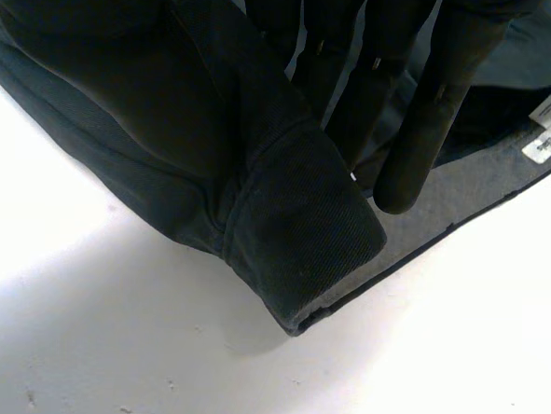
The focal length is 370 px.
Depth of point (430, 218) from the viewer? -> 22.8 cm.
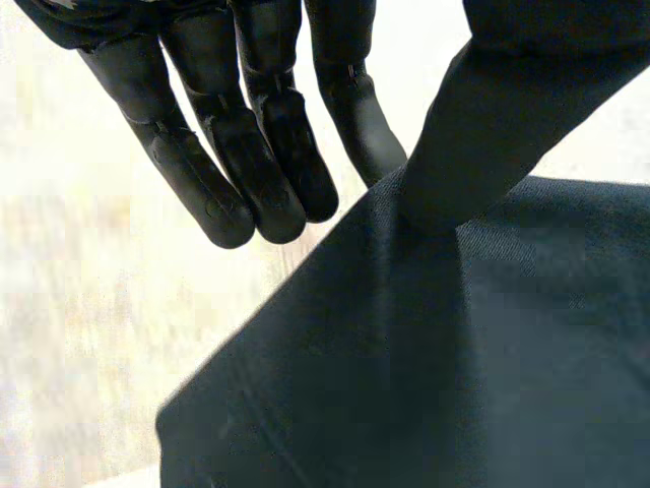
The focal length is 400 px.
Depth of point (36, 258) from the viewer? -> 57.7 cm.
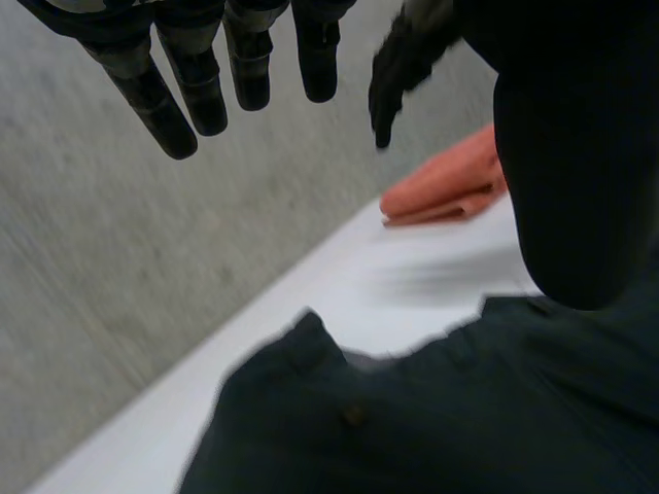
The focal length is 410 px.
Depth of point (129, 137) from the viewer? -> 64.6 cm.
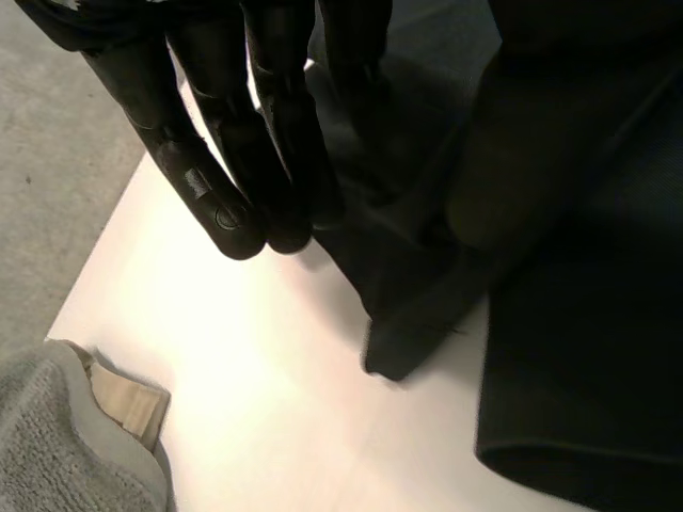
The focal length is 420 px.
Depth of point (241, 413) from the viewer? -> 21.9 cm.
